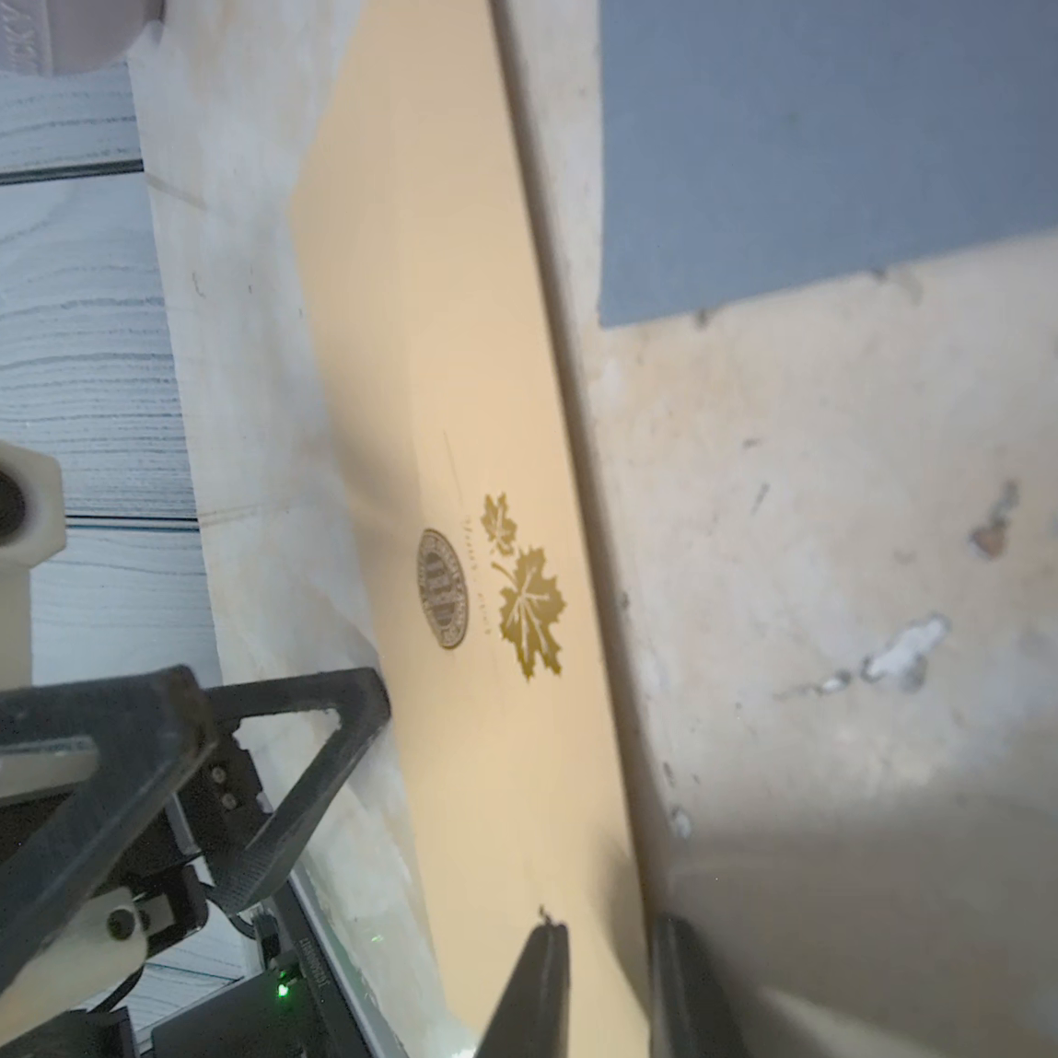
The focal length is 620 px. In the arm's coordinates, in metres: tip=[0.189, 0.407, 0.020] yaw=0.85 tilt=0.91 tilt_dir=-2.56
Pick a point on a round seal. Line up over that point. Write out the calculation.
Round seal: at (437, 563)
Spot straight below the gripper: (622, 933)
Error right in the image ≈ -0.062 m
Error up in the image ≈ 0.044 m
Image right, in the arm's axes = (cos(yaw), sin(yaw)) = (cos(0.85), sin(0.85)) = (0.660, 0.751)
Image up, in the arm's axes = (-sin(yaw), cos(yaw)) = (-0.751, 0.660)
Move = error right × image right + error up × image up = -0.062 × (0.660, 0.751) + 0.044 × (-0.751, 0.660) = (-0.074, -0.018) m
Goal = tip + move = (0.189, 0.407) + (-0.074, -0.018) = (0.115, 0.389) m
Distance to move = √((-0.074)² + (-0.018)²) = 0.076 m
Lined up to begin with (within 0.02 m)? 0.076 ≥ 0.02, so no
